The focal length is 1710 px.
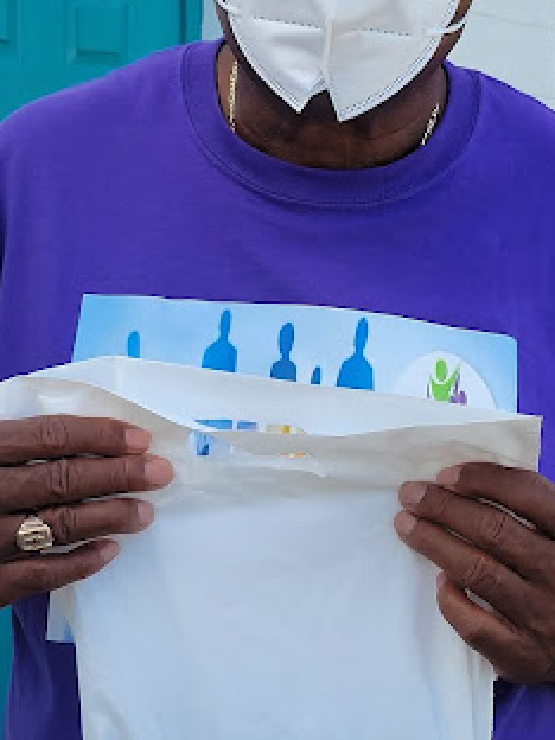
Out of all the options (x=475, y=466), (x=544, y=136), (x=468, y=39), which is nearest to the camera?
(x=475, y=466)

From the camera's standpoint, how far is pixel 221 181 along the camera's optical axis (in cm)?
142

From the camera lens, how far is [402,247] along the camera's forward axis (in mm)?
1409

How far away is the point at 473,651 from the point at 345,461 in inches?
6.8

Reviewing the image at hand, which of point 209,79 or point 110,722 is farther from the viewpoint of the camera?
point 209,79

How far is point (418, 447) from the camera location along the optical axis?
1.22 meters

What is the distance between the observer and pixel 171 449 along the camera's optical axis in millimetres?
1246

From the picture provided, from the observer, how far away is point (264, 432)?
123 centimetres

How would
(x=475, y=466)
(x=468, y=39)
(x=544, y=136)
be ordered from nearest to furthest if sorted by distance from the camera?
(x=475, y=466), (x=544, y=136), (x=468, y=39)

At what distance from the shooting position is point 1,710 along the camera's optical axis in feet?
13.3

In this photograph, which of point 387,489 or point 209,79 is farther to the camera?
point 209,79

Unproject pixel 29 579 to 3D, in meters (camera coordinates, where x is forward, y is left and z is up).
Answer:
(1.25, 0.18, -0.15)

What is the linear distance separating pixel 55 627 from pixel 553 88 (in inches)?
198

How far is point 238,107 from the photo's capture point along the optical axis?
1.48m

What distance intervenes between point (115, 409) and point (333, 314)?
0.74 feet

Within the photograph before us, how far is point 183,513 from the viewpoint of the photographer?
1.26 meters

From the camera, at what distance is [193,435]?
48.9 inches

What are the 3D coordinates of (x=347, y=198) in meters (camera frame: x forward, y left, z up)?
(1.42, -0.06, 0.14)

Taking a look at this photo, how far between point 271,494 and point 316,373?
15cm

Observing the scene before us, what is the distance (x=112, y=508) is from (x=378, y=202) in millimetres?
363

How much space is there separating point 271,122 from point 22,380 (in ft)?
1.16

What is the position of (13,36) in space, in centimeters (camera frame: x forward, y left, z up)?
(399, 62, 78)

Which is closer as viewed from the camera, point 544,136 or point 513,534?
point 513,534
